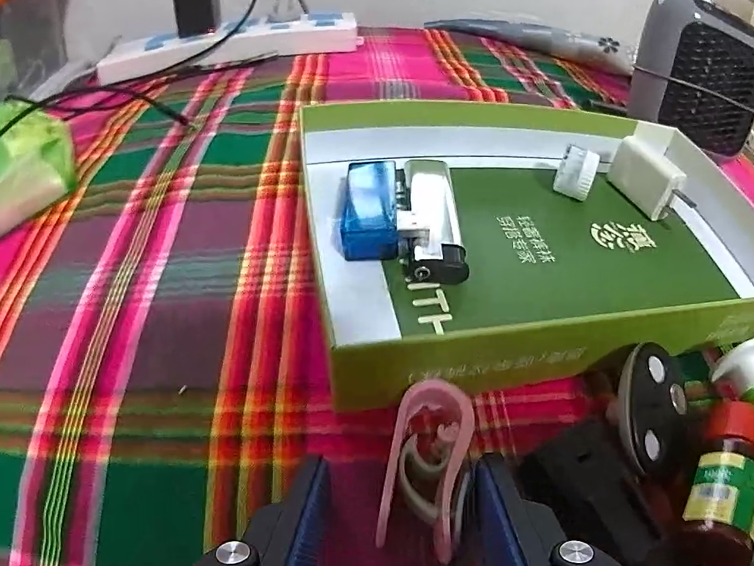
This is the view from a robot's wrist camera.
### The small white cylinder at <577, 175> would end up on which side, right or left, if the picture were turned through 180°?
left

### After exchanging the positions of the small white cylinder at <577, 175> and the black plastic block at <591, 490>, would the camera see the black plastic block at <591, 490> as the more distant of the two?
yes

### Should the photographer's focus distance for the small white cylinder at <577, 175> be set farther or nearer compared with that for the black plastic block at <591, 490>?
farther

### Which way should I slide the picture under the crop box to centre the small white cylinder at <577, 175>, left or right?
left

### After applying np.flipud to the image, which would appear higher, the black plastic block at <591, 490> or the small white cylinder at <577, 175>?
the black plastic block

